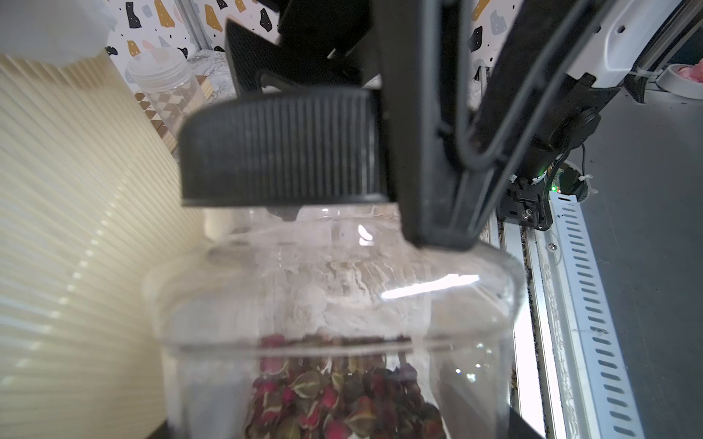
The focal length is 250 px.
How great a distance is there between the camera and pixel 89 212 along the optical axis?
0.103 metres

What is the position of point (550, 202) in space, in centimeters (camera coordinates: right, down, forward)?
(31.0, -3.8, 37.7)

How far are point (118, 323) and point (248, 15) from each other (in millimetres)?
723

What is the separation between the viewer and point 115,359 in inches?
4.28

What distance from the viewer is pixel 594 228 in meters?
0.354

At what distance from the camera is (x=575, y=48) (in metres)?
0.047

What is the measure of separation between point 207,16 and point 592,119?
799 millimetres

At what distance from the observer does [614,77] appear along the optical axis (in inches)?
10.06

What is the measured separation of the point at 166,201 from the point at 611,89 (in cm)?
43.8

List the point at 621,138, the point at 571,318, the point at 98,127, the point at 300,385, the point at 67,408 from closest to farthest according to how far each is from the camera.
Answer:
1. the point at 300,385
2. the point at 67,408
3. the point at 98,127
4. the point at 571,318
5. the point at 621,138

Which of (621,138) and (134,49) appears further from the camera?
(134,49)

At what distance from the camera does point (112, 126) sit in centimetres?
12.6

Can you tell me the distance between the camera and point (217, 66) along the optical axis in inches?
24.02

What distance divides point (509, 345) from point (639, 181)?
1.217 feet

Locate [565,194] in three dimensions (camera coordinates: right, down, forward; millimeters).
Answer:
(340, -49, 384)

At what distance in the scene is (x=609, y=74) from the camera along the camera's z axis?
0.254m
